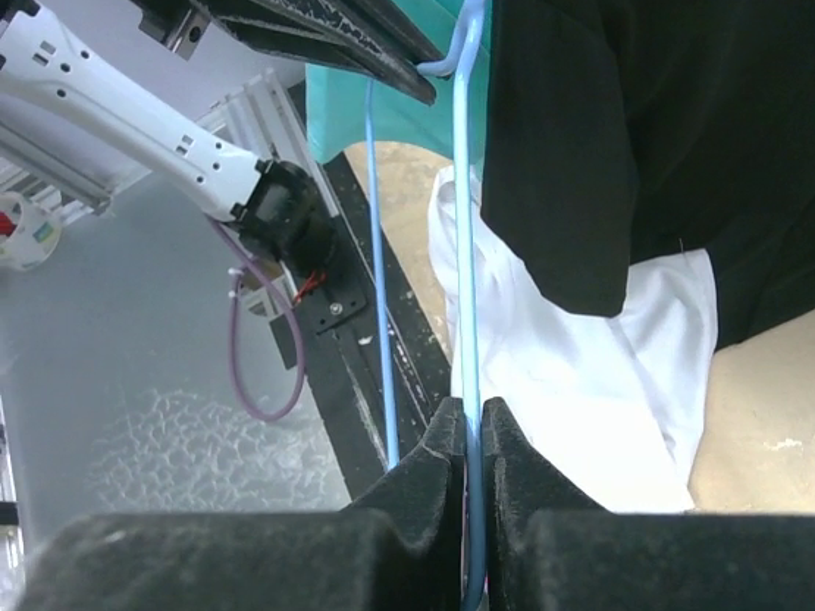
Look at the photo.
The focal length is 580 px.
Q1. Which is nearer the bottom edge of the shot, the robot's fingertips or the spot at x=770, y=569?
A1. The spot at x=770, y=569 is closer to the bottom edge than the robot's fingertips.

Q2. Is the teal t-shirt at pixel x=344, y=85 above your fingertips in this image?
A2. Yes.

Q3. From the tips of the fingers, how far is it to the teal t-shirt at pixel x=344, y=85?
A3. The teal t-shirt at pixel x=344, y=85 is 0.253 metres away.

